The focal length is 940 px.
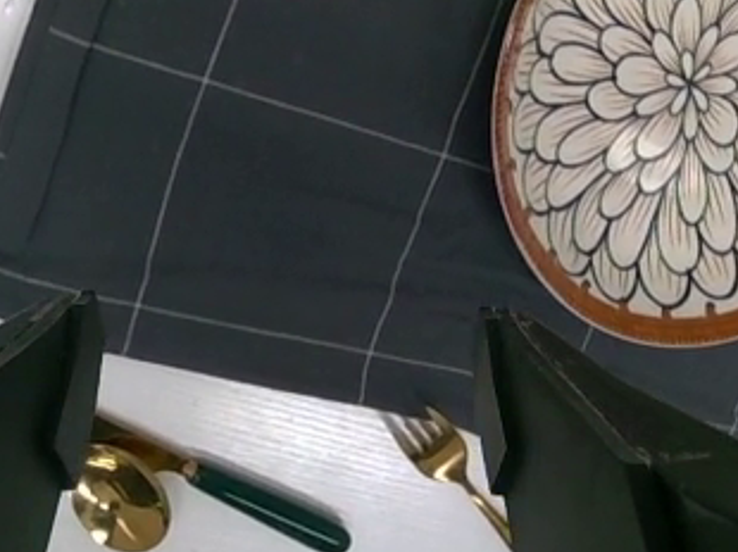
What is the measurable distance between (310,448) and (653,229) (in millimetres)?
172

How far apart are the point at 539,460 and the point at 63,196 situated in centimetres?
24.8

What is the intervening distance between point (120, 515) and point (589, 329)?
8.34 inches

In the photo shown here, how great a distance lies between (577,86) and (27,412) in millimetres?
292

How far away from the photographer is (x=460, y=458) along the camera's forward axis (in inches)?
16.63

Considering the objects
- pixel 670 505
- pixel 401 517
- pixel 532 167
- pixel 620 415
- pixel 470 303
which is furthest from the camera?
pixel 401 517

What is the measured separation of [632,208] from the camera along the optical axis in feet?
1.297

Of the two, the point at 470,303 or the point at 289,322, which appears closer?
the point at 289,322

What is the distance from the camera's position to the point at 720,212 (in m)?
0.409

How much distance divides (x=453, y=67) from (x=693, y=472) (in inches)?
11.36

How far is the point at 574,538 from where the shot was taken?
10.2 centimetres

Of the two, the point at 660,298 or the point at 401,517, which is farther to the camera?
the point at 401,517

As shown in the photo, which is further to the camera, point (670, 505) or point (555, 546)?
point (555, 546)

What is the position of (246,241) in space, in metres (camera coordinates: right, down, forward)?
(-0.047, -0.013, 0.354)

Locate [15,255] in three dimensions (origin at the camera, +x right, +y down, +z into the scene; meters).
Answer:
(-0.124, -0.007, 0.322)

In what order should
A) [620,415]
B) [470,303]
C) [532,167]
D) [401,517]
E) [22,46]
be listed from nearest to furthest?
[620,415] < [22,46] < [532,167] < [470,303] < [401,517]

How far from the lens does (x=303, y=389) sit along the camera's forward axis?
15.05 inches

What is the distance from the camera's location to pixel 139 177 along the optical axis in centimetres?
33.1

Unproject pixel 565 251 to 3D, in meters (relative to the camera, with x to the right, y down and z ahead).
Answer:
(0.077, -0.010, 0.376)

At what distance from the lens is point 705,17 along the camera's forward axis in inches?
14.83

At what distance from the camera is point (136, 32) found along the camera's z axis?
0.312 metres

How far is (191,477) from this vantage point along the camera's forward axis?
0.380 meters

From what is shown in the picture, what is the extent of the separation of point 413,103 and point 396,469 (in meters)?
0.162
